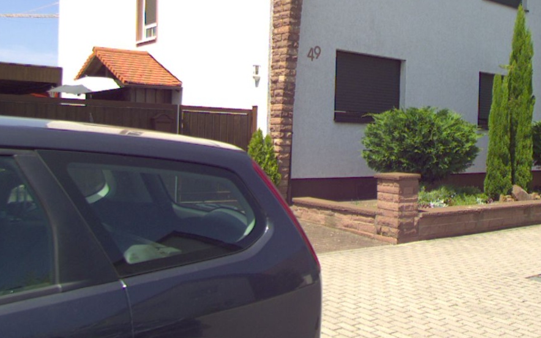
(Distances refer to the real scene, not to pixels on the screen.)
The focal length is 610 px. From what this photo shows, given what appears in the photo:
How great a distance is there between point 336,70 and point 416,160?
250cm

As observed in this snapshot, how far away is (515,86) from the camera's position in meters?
12.2

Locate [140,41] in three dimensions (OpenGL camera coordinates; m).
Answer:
(-3.09, 2.95, -14.66)

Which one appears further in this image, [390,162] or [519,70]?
[519,70]

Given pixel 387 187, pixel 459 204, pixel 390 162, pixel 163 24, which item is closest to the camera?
pixel 387 187

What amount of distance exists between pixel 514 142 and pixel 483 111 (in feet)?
7.46

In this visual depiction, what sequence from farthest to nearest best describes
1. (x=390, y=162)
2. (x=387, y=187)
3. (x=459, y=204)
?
(x=390, y=162)
(x=459, y=204)
(x=387, y=187)

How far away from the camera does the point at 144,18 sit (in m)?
14.9

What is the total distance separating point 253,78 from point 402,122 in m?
2.81

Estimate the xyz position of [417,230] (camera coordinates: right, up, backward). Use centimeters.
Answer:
(203, -81, -828)

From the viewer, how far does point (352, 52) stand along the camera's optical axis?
11656 mm

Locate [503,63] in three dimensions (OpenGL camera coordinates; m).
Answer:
(4.78, 2.08, -12.10)

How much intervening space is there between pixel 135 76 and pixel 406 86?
221 inches

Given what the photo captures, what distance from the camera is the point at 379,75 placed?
1214 centimetres

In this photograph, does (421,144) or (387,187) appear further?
(421,144)

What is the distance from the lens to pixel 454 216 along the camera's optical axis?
8691 millimetres

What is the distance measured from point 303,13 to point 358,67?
5.68 feet

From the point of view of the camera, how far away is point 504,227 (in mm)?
9526

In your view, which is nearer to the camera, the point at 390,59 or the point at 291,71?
the point at 291,71

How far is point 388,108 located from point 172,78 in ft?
16.6

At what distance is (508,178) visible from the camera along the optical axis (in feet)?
38.5

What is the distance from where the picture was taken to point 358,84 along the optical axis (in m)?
11.9

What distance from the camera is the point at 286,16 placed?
10136mm
